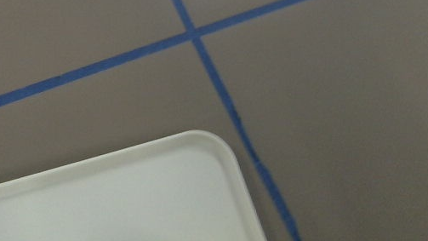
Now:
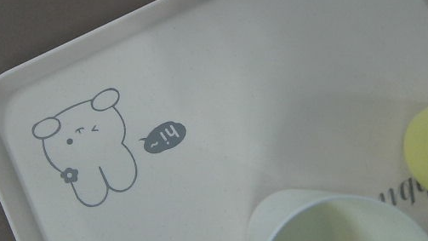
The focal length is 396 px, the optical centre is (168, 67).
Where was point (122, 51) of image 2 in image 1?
out of view
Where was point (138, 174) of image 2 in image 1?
out of view
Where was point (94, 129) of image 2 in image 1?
out of view
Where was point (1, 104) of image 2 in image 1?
out of view
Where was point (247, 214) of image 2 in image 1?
out of view
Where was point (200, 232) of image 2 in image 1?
out of view
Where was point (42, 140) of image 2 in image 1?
out of view
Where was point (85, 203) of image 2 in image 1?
out of view
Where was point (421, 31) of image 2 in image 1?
[228, 235]
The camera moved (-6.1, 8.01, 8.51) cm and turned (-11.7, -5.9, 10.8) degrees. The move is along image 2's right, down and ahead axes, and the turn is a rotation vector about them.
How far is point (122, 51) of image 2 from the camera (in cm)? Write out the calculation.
In image 1: out of view, so can't triangulate
Estimated depth ≈ 25.8 cm
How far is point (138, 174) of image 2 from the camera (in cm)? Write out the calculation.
In image 1: out of view, so can't triangulate
Estimated depth ≈ 24.7 cm
